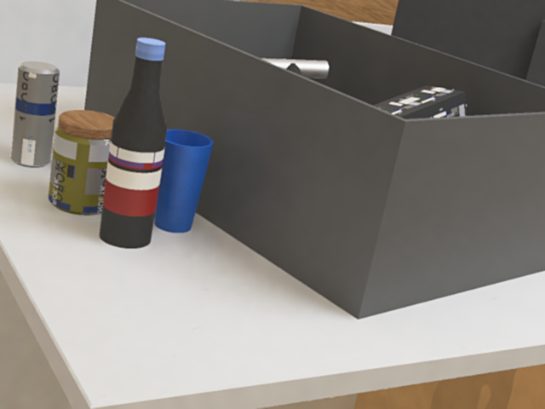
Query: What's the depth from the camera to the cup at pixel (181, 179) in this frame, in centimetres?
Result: 104
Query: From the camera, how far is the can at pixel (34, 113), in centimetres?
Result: 116
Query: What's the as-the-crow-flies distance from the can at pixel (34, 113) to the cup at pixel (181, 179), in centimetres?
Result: 25
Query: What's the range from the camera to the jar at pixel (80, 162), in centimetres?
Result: 104
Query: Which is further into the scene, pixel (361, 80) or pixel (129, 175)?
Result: pixel (361, 80)
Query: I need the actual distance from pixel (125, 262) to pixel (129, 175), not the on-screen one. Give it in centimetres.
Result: 9
